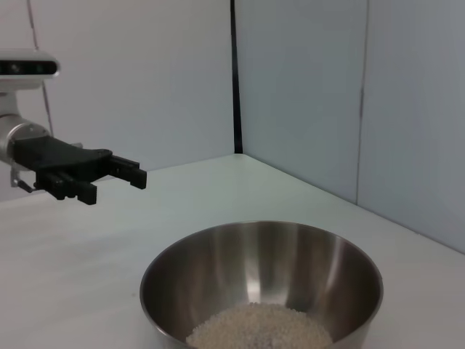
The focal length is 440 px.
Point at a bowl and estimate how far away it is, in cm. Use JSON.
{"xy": [262, 283], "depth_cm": 51.2}
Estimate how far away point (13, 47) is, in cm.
80.7
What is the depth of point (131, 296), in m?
0.540
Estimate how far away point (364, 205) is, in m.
0.754
